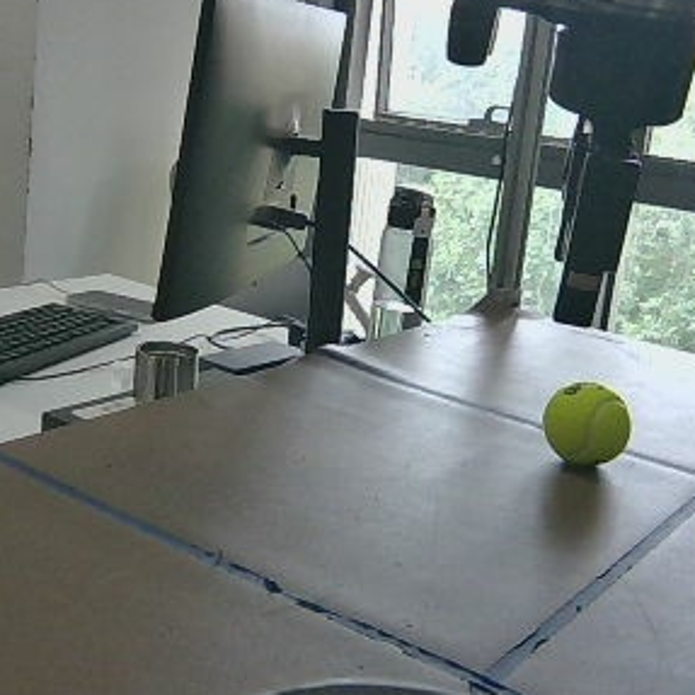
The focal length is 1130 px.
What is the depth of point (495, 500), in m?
0.797
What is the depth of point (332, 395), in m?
1.002
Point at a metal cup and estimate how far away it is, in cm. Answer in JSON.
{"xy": [163, 364], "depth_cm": 100.0}
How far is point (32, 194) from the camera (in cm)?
245.3
